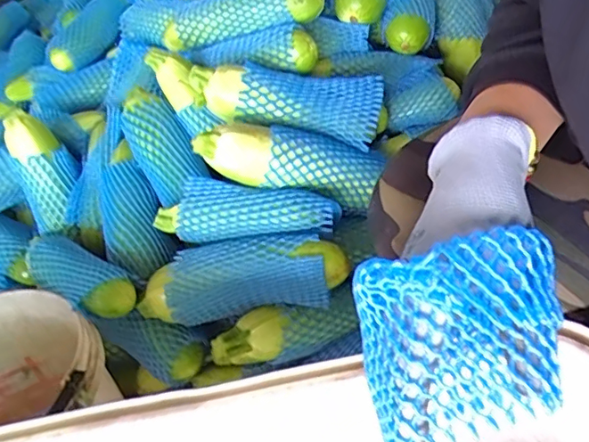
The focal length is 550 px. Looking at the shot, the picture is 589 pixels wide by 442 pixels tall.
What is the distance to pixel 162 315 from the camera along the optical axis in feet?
1.939

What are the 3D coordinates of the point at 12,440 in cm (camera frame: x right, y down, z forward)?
(-19.0, 14.9, 38.4)

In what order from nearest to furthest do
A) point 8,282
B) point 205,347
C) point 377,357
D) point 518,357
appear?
point 518,357 → point 377,357 → point 205,347 → point 8,282

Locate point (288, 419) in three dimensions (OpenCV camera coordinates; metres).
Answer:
(-0.004, 0.147, 0.407)

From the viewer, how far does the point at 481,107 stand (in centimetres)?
35.9

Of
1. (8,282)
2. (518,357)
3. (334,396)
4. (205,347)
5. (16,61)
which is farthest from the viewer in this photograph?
(16,61)

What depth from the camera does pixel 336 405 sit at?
1.307ft

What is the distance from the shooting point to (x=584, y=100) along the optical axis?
0.839ft

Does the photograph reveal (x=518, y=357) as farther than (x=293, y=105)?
No

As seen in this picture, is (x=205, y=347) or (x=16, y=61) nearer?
(x=205, y=347)

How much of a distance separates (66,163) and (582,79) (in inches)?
25.48

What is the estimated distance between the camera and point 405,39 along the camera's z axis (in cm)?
73.6

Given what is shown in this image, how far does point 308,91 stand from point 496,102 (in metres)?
0.302

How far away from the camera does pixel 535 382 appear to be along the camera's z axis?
0.837ft

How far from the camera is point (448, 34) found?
0.771 metres

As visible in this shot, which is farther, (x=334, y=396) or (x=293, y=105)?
(x=293, y=105)

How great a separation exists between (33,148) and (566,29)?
2.182 feet

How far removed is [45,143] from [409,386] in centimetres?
62.6

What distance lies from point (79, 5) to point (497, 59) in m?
0.833

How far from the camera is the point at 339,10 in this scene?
2.411ft

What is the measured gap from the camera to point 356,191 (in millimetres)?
612

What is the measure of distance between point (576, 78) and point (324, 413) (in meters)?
0.282

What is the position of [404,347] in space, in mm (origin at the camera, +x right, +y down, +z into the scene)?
(57, 66, 281)
